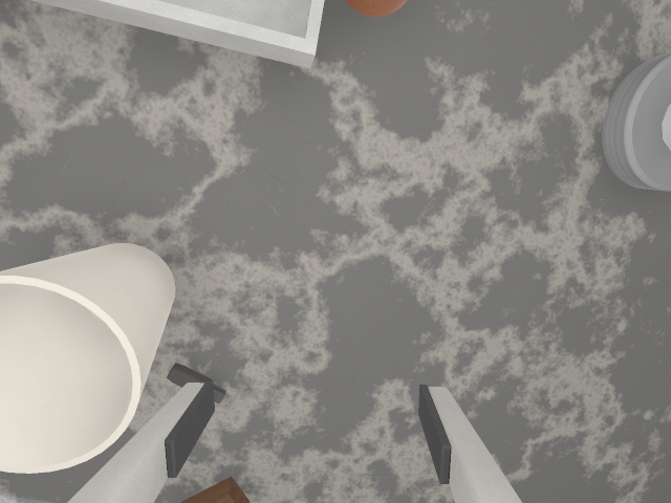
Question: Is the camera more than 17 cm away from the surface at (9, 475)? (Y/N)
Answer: Y

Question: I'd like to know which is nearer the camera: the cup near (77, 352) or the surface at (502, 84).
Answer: cup near (77, 352)

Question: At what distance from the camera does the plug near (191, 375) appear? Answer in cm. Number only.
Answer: 25.2

